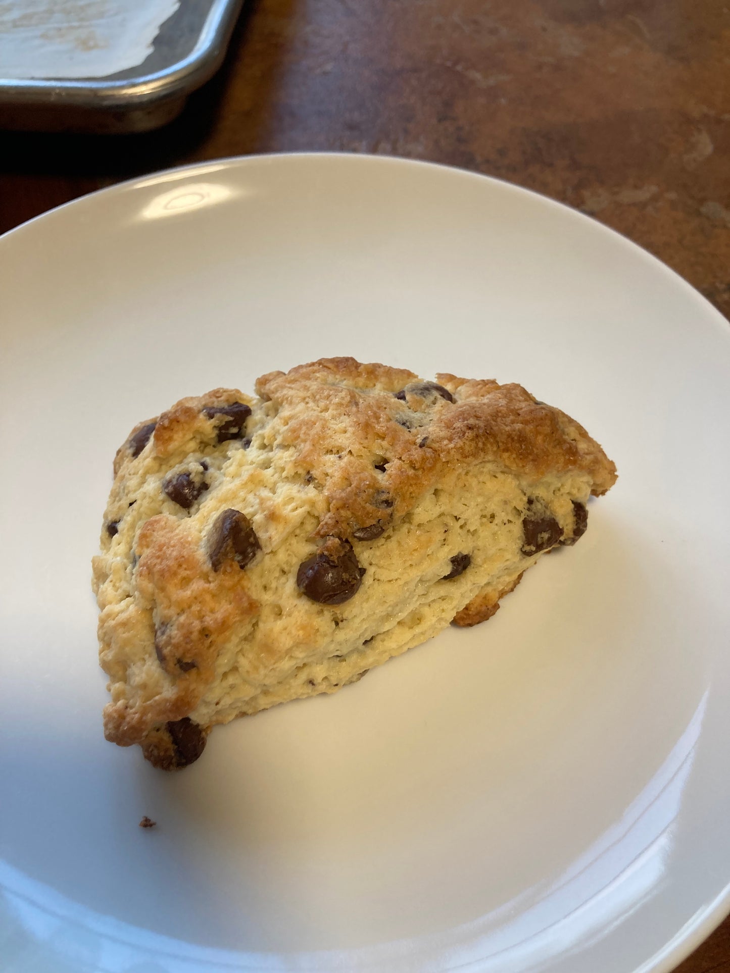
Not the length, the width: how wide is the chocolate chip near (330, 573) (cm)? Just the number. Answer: 1.3
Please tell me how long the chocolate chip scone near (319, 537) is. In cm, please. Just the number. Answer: 10.5
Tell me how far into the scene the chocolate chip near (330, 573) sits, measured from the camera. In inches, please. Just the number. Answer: 6.8
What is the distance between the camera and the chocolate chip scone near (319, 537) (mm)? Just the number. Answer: 175
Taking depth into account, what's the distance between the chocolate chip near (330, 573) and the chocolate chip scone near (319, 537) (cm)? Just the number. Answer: 0.8
